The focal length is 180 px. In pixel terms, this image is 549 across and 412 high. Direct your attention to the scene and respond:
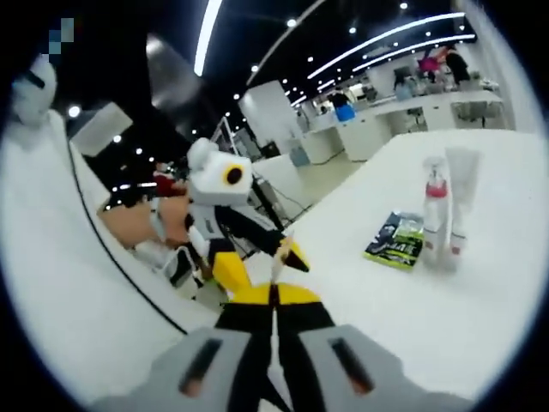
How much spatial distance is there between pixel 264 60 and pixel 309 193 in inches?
112.82

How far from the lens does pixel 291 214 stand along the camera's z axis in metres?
2.220

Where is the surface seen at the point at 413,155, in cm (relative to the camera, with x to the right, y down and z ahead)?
(55.4, -19.4, 55.2)

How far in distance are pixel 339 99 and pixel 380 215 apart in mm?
3853

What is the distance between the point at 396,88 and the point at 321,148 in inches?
79.28

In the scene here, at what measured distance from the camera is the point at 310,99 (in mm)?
4394

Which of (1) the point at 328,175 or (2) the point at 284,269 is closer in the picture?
(2) the point at 284,269

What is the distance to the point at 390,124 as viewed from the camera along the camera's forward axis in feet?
7.329

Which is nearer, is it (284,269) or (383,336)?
(383,336)

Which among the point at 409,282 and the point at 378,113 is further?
the point at 378,113

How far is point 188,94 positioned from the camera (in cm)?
48.1

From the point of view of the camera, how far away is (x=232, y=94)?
3894mm

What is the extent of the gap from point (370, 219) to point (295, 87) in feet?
16.884

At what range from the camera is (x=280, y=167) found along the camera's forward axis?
6.866 feet

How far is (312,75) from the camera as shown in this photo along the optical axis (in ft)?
13.690

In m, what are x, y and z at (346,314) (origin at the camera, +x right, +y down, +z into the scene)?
(0.114, 0.180, 0.236)

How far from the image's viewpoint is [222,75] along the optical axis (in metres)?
2.929
